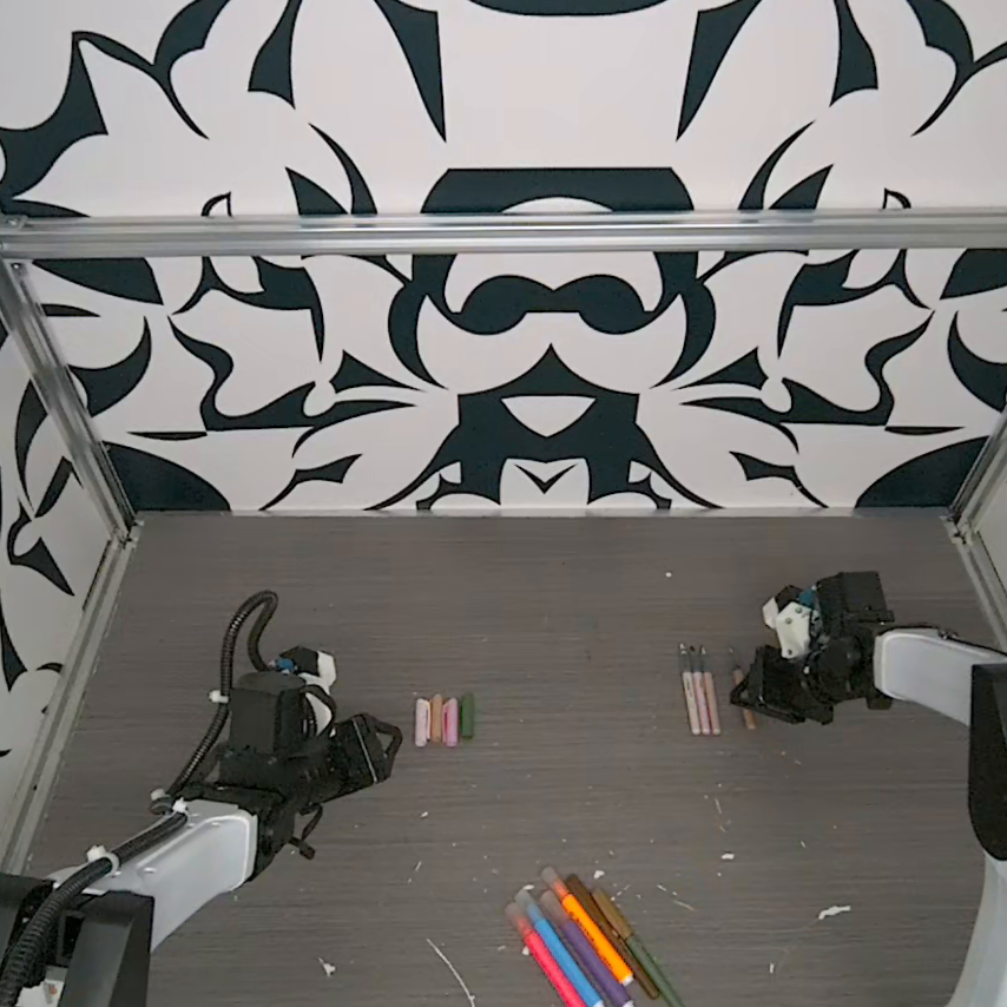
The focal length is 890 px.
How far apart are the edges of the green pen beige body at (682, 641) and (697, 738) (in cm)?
12.7
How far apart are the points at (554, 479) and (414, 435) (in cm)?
20.2
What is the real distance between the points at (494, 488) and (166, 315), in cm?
46.2
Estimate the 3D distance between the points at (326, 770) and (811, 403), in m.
0.77
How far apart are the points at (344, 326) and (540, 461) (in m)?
0.32
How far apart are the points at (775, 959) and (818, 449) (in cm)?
66.7
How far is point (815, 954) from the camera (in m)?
0.86
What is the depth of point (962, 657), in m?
0.66
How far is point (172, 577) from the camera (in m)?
1.22
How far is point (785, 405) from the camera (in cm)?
115.1
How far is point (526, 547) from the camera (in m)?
1.23
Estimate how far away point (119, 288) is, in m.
1.01
